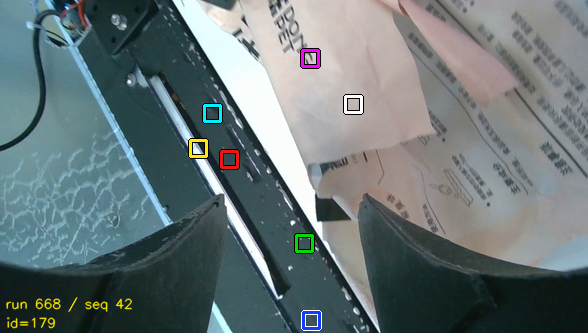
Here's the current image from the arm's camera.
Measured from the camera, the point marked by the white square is 0.139 metres away.
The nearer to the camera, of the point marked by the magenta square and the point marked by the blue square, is the point marked by the magenta square.
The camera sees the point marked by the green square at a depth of 0.241 metres.
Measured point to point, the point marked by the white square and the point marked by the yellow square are 0.176 metres apart.
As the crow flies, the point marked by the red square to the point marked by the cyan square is 0.044 metres.
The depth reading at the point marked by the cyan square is 0.263 metres.
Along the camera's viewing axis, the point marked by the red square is 0.260 metres out.
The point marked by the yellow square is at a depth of 0.271 metres.
